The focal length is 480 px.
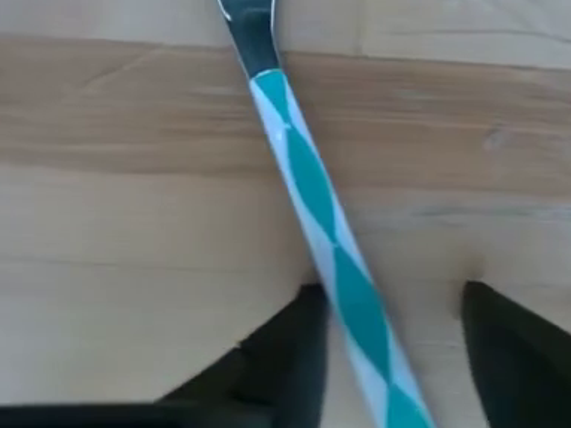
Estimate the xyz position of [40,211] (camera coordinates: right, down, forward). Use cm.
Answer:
(-5.0, -0.1, 10.7)

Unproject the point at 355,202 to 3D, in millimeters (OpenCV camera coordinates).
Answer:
(14, -2, 95)

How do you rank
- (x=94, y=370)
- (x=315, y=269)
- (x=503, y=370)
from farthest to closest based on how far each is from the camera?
(x=94, y=370)
(x=315, y=269)
(x=503, y=370)

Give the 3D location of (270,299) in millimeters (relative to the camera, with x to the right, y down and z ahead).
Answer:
(-3, 19, 106)

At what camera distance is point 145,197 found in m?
0.102

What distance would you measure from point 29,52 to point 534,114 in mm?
93

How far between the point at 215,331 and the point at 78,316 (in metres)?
0.032

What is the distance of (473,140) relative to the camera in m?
0.087

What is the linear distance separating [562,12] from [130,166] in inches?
3.32

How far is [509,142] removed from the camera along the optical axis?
85 mm

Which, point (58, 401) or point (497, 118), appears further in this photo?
point (58, 401)

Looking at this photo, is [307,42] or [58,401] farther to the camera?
[58,401]

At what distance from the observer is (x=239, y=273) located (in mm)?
105

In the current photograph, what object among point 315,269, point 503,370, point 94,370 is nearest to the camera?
point 503,370

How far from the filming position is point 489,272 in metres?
0.095

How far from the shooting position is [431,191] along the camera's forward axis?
91 mm

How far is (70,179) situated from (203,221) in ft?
0.091

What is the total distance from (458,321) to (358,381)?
0.026 meters

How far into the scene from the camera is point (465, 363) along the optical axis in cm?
10.5

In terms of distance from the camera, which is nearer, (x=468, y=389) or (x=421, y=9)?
(x=421, y=9)

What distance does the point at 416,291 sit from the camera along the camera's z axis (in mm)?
100

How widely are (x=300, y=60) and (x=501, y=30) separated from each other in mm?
36

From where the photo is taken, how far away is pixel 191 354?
11.5cm
